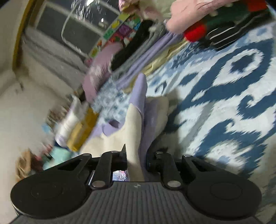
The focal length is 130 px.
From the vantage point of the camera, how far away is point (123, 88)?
0.42 m

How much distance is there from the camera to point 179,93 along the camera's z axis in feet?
0.69

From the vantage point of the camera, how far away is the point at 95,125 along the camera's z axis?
59.2 cm

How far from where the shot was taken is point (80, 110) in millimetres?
567

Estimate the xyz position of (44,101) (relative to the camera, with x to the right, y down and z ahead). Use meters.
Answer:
(-1.733, -0.280, 1.964)

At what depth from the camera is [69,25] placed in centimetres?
130.6

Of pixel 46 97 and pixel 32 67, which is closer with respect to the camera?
pixel 32 67

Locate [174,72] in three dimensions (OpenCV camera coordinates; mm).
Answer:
(85, -98, 266)

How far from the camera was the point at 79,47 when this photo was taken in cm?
153.8

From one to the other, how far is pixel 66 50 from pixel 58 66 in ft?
0.99

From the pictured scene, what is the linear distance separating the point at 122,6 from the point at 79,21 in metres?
1.22

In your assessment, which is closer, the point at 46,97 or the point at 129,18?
the point at 129,18

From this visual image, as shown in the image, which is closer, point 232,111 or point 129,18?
point 232,111

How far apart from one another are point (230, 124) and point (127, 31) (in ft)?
5.64

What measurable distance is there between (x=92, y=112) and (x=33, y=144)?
1586 mm

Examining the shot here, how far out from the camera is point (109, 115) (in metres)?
0.47

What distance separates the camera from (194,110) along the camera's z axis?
0.540 feet
